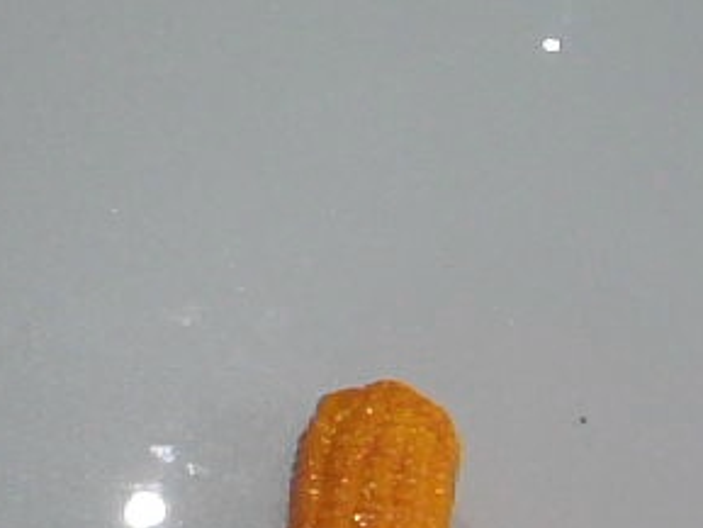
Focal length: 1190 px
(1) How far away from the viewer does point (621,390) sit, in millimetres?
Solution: 379
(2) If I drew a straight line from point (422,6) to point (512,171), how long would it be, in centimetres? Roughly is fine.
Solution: 11
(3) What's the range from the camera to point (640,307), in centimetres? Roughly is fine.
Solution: 40
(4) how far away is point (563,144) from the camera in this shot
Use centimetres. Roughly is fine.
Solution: 46
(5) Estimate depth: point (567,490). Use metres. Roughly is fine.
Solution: 0.35
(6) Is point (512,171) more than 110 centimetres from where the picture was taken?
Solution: no
